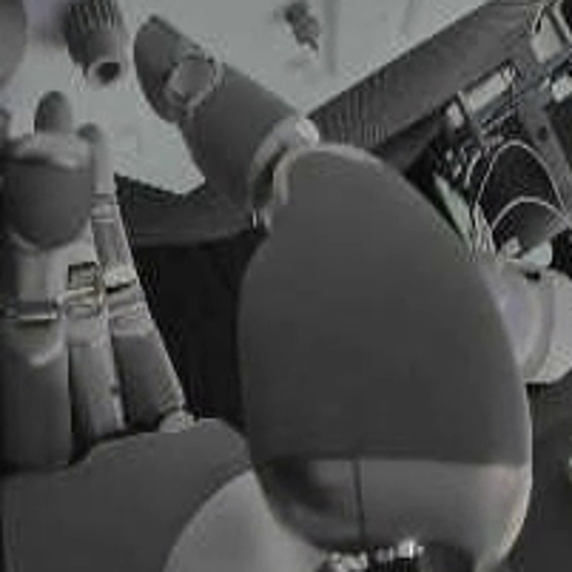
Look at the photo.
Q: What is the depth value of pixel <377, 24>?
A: 22.0 cm.
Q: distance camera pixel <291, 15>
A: Somewhere near 17.0 cm.
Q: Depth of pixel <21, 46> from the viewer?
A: Its depth is about 8.2 cm.
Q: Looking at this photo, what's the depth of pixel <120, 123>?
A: About 18.2 cm.
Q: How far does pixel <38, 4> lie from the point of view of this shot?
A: Somewhere near 8.8 cm.
